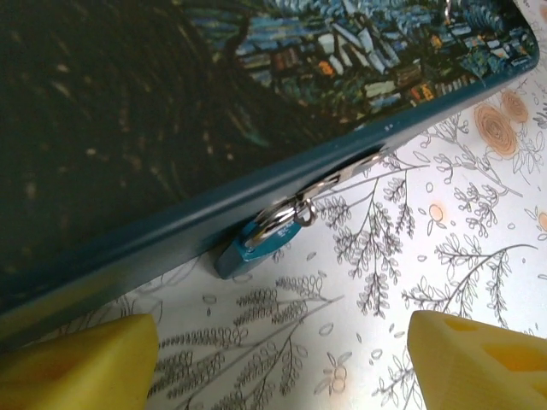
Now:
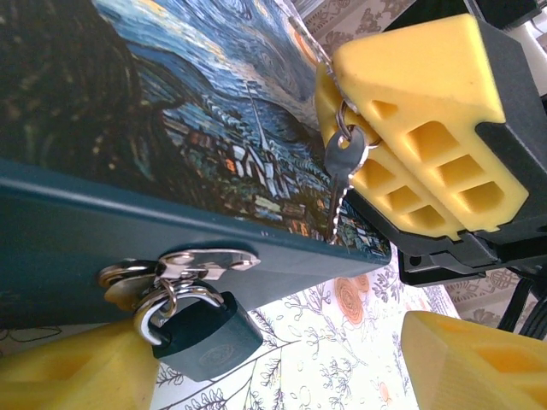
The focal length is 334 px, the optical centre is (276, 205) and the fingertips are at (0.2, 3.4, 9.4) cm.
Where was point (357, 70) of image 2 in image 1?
out of view
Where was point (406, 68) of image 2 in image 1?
out of view
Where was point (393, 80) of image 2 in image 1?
out of view
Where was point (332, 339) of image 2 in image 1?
[471, 167]
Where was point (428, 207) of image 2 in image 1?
out of view
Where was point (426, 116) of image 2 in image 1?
out of view
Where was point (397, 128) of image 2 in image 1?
out of view
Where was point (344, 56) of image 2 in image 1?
out of view
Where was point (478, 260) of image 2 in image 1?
out of view
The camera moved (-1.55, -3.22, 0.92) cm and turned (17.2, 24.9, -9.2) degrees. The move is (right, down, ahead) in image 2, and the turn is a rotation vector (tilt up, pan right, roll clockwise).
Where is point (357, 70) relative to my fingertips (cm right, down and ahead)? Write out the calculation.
Same point in image 1: out of view, so can't triangulate
Estimated depth ~ 7.9 cm
Right of the camera = (x - centre x) * depth / focal length = (357 - 276) * 7.9 / 334 = 1.9 cm
Down from the camera = (y - centre y) * depth / focal length = (70 - 205) * 7.9 / 334 = -3.2 cm
From the fingertips = (right, down, depth) - fingertips = (1.9, -3.2, 7.9) - (0.2, 3.4, 9.4) = (1.7, -6.6, -1.5) cm
Is that point where the fingertips would close? no
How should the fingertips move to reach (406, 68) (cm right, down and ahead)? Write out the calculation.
Same point in image 1: out of view, so can't triangulate
Estimated depth ~ 7.7 cm
Right of the camera = (x - centre x) * depth / focal length = (406 - 276) * 7.7 / 334 = 3.0 cm
Down from the camera = (y - centre y) * depth / focal length = (68 - 205) * 7.7 / 334 = -3.2 cm
From the fingertips = (right, down, depth) - fingertips = (3.0, -3.2, 7.7) - (0.2, 3.4, 9.4) = (2.8, -6.6, -1.7) cm
Is that point where the fingertips would close? no
